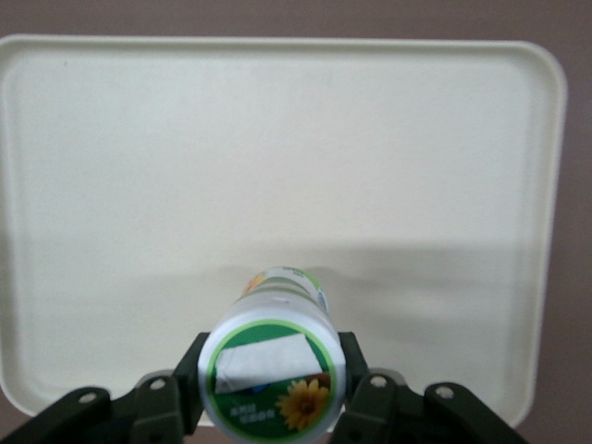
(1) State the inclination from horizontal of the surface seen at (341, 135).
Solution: 0°.
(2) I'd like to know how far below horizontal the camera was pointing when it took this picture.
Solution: 83°.
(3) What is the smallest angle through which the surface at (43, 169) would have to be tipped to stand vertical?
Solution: 90°.
